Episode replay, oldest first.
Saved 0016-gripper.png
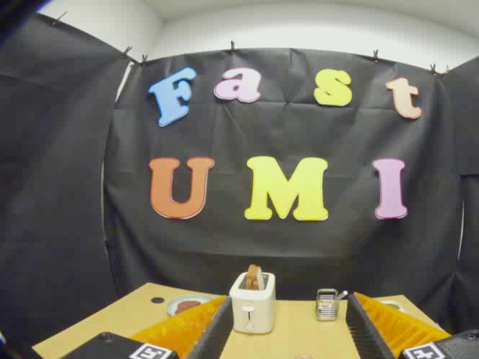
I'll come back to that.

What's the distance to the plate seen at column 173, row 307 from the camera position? approx. 682 mm
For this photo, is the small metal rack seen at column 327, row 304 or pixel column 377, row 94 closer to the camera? the small metal rack seen at column 327, row 304
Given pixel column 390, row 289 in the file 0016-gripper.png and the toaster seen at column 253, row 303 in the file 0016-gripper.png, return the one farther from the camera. pixel column 390, row 289 in the file 0016-gripper.png
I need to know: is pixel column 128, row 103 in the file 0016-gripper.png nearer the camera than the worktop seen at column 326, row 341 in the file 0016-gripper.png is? no
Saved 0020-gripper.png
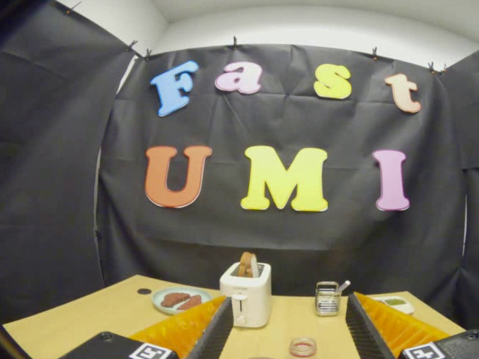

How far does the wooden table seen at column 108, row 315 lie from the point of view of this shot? approx. 482 mm
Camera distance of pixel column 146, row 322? approx. 483 mm
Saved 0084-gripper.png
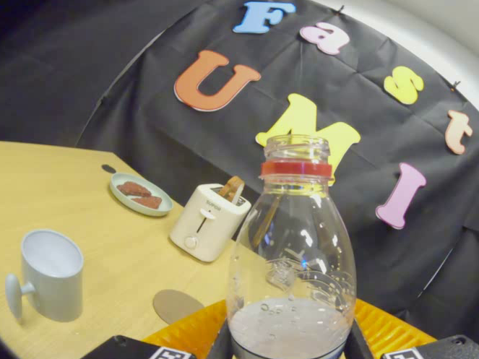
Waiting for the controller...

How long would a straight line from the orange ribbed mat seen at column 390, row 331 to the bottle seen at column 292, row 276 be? approx. 58 mm
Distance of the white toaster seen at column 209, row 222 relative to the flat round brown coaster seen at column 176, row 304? approx. 209 mm
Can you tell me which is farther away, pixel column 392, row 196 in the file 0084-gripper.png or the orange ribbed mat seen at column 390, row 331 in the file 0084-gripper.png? pixel column 392, row 196 in the file 0084-gripper.png
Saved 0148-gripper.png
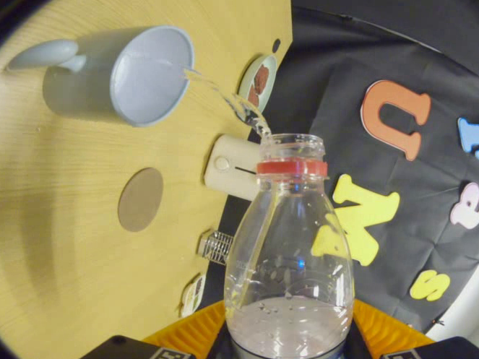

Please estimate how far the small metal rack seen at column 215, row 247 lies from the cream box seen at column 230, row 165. approx. 279 mm
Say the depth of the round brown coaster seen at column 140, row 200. approx. 326 mm
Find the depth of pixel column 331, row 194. approx. 792 mm
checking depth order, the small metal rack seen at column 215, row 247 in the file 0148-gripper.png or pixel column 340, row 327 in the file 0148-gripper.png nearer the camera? pixel column 340, row 327 in the file 0148-gripper.png
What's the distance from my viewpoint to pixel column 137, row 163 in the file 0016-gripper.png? approx. 1094 mm
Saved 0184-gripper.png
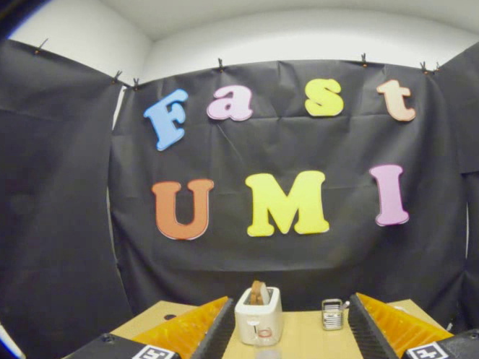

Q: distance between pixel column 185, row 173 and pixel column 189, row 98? approx. 472 mm
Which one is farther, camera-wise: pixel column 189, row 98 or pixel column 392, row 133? pixel column 189, row 98
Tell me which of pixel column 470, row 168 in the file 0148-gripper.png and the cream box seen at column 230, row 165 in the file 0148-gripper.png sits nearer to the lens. the cream box seen at column 230, row 165 in the file 0148-gripper.png
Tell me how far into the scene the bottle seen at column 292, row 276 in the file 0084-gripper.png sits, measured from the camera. approx. 76 mm
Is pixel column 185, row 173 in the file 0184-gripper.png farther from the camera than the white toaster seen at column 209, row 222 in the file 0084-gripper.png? yes
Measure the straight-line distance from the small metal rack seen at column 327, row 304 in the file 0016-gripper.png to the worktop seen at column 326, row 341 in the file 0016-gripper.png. approx. 165 mm
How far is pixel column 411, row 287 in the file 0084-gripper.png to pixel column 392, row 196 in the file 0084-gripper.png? approx. 527 mm
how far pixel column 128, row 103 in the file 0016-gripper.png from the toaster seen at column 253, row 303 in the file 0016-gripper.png approx. 1229 mm
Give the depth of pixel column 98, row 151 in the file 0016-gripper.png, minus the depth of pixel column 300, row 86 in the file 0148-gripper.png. 281 mm
